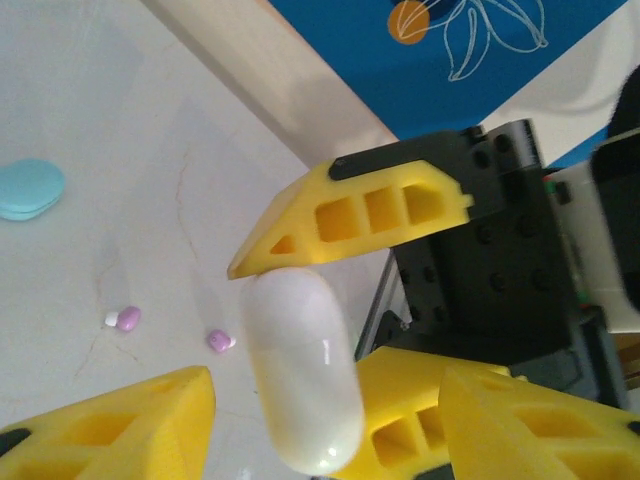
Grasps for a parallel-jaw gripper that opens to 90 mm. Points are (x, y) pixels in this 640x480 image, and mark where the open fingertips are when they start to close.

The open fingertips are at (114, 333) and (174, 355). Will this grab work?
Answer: No

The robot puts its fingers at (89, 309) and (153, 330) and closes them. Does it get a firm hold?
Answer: Yes

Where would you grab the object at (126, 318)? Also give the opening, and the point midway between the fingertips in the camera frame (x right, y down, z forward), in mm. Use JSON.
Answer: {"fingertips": [[103, 334], [145, 307]], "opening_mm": 43, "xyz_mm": [-164, 68, 330]}

